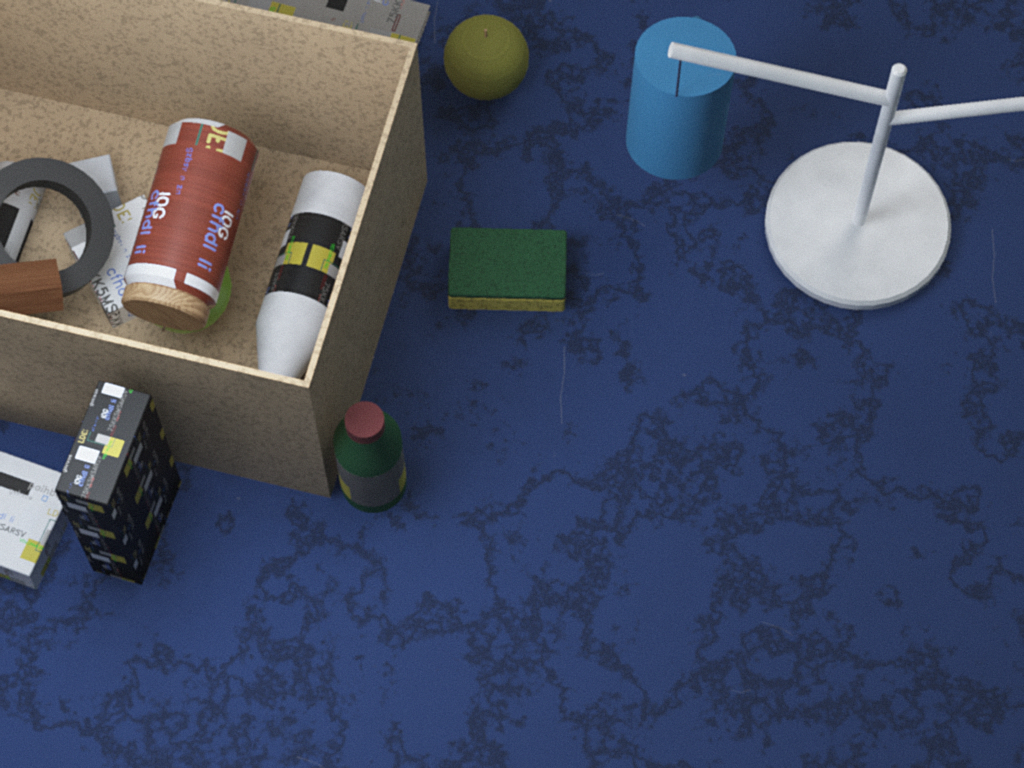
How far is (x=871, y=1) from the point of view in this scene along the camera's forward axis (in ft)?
7.08

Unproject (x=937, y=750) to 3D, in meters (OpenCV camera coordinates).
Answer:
(0.328, 0.283, 1.882)

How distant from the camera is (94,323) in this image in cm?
203.0

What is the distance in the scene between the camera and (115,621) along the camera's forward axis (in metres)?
1.93

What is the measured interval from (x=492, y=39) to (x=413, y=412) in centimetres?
32.8

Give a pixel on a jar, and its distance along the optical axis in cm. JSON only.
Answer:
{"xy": [189, 224], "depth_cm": 187.3}

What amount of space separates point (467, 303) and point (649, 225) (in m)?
0.17

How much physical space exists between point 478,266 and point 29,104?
0.43 metres

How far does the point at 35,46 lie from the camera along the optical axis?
6.682 feet

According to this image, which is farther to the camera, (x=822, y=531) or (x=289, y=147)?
(x=289, y=147)

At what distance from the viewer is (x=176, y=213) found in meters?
1.87

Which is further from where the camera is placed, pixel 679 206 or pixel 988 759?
pixel 679 206

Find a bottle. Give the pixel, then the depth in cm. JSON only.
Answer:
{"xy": [370, 458], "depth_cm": 187.4}

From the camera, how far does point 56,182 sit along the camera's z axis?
1968 mm

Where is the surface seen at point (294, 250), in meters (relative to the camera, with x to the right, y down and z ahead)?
(-0.178, -0.109, 1.993)

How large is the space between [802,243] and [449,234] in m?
0.30

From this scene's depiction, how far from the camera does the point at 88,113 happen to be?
2.11 m

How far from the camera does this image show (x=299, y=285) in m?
1.98

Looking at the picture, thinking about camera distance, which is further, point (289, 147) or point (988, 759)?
point (289, 147)
